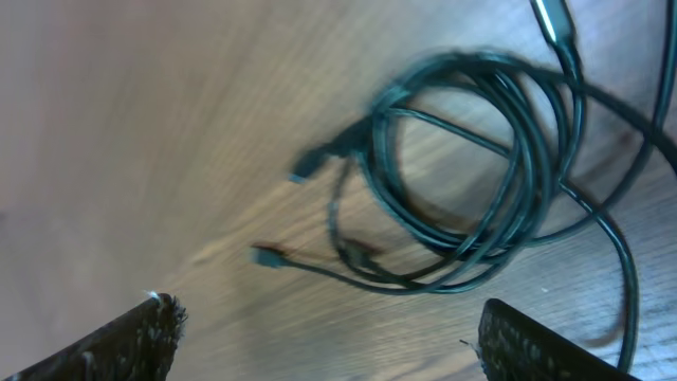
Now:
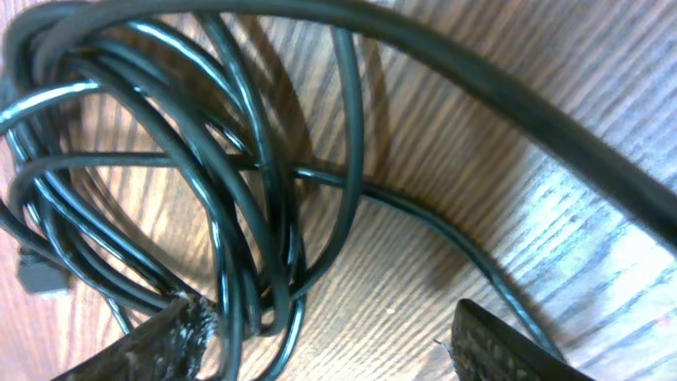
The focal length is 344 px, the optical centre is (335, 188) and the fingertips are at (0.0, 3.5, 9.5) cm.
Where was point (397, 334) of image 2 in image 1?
[536, 308]
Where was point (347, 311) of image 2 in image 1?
[512, 279]
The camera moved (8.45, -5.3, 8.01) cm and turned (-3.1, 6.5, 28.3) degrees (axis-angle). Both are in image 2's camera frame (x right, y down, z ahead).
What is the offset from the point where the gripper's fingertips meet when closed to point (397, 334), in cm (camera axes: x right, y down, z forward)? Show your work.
In image 1: (536, 308)
Lens distortion: small
Without the rotation = (536, 308) rotated by (3.1, -6.5, -28.3) degrees = (512, 189)
Disparity in y = 189 - 334 = -145 px
Pixels from centre = 189 - 188 = 1 px
Depth = (focal length * move down - pixels from centre * move ahead) / disparity = (344 * (-5.3) - 1 * 8.01) / (-145) = (-1823.2 - 8.01) / (-145) = -1831.21 / (-145) = 12.6 cm
Right of the camera = (x - centre x) * depth / focal length = (397 - 335) * 12.6 / 344 = 2.3 cm
Down from the camera = (y - centre y) * depth / focal length = (334 - 188) * 12.6 / 344 = 5.3 cm
From the fingertips = (right, down, depth) - fingertips = (2.3, 5.3, 12.6) - (0.0, 3.5, 9.5) = (2.3, 1.8, 3.1) cm
Between the fingers? no
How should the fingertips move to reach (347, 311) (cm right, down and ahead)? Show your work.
In image 1: (512, 279)
Lens distortion: small
Without the rotation = (512, 279) rotated by (3.1, -6.5, -28.3) degrees = (482, 176)
Disparity in x = 482 - 347 = 135 px
Pixels from centre = 482 - 335 = 147 px
Depth = (focal length * move right - pixels from centre * move ahead) / disparity = (344 * 8.45 - 147 * 8.01) / 135 = (2906.8 - 1177.47) / 135 = 1729.33 / 135 = 12.8 cm
Right of the camera = (x - centre x) * depth / focal length = (347 - 335) * 12.8 / 344 = 0.4 cm
Down from the camera = (y - centre y) * depth / focal length = (311 - 188) * 12.8 / 344 = 4.6 cm
From the fingertips = (right, down, depth) - fingertips = (0.4, 4.6, 12.8) - (0.0, 3.5, 9.5) = (0.4, 1.1, 3.3) cm
Between the fingers? no
